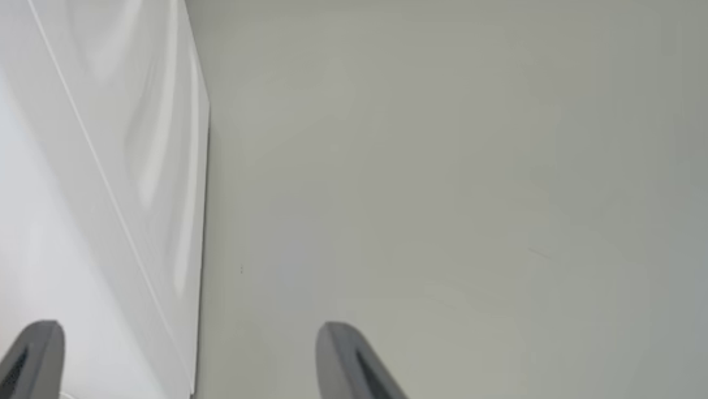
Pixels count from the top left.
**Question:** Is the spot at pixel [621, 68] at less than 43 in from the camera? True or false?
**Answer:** True

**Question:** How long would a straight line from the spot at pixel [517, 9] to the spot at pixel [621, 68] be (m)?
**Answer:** 0.143 m

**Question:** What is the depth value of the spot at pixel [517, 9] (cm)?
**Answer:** 78.7 cm

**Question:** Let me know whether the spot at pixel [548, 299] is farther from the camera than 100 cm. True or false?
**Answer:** False

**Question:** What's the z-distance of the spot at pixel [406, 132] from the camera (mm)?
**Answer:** 661 mm

